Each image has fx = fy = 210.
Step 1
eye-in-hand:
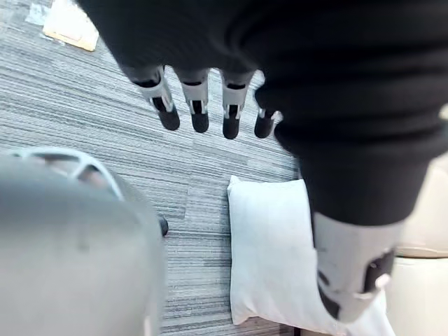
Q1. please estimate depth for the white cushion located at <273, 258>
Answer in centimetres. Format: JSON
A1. {"result_cm": 55.5}

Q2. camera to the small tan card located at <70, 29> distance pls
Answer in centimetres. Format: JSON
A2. {"result_cm": 55.5}

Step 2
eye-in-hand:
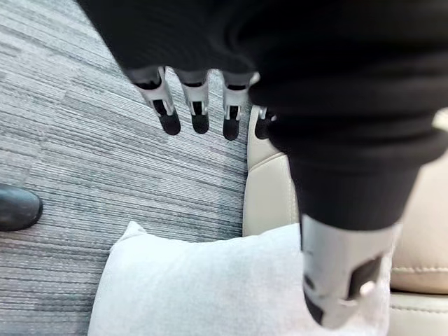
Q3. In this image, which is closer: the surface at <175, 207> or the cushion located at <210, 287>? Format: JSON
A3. {"result": "cushion located at <210, 287>"}

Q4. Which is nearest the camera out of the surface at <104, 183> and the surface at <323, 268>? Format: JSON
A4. {"result": "surface at <323, 268>"}

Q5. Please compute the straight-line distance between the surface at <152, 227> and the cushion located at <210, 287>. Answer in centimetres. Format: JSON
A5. {"result_cm": 26.4}

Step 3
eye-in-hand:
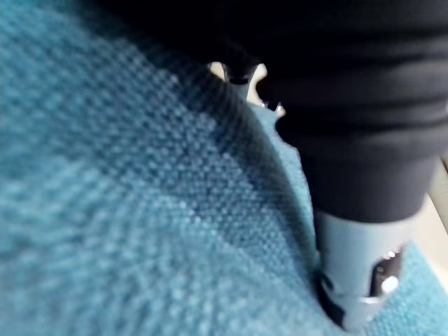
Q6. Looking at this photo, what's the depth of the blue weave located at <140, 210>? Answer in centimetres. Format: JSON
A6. {"result_cm": 5.6}

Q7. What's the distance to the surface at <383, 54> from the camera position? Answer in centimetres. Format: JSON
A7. {"result_cm": 4.1}

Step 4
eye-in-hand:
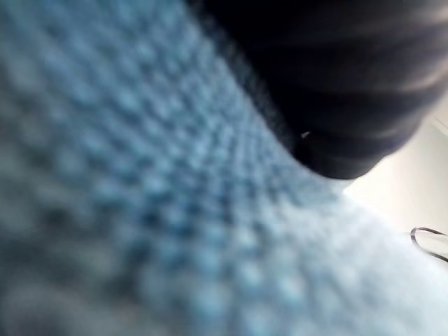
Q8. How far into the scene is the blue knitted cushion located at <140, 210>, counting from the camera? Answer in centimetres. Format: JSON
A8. {"result_cm": 3.7}

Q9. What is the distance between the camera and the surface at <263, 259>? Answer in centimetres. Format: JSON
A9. {"result_cm": 3.8}

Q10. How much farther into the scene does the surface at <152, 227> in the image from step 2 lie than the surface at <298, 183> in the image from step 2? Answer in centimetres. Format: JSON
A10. {"result_cm": 35.6}

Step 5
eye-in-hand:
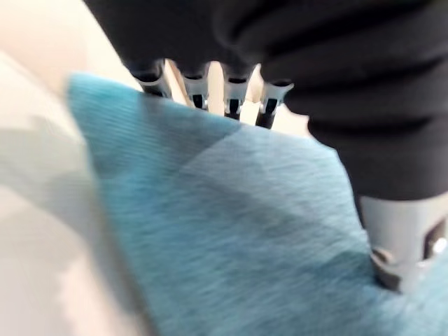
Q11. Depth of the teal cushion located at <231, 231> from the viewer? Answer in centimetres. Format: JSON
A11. {"result_cm": 9.0}

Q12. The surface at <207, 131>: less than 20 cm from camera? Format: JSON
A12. {"result": true}

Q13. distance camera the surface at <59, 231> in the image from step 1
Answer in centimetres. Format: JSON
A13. {"result_cm": 9.4}

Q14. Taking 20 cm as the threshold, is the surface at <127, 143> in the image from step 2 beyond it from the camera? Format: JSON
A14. {"result": true}

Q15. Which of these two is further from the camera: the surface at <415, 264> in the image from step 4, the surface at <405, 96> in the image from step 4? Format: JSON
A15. {"result": "surface at <415, 264> in the image from step 4"}

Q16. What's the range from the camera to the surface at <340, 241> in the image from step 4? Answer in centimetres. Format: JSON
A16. {"result_cm": 6.8}

